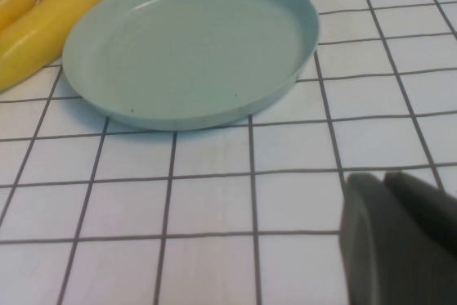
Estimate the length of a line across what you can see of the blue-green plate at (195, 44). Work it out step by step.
Real size ~ 18.3 cm
Edges: (64, 67), (319, 31)
Apparent size = sqrt((319 - 64)**2 + (67 - 31)**2) = 258 px
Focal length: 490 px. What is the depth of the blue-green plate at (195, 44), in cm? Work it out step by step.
Depth = focal length * real size / apparent size = 490 * 18.3 / 258 = 34.8 cm
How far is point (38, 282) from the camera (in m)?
0.251
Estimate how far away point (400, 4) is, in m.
0.389
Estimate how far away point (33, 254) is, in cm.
26.4
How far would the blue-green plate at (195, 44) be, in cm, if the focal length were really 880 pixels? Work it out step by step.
Depth = focal length * real size / apparent size = 880 * 18.3 / 258 = 62.4 cm
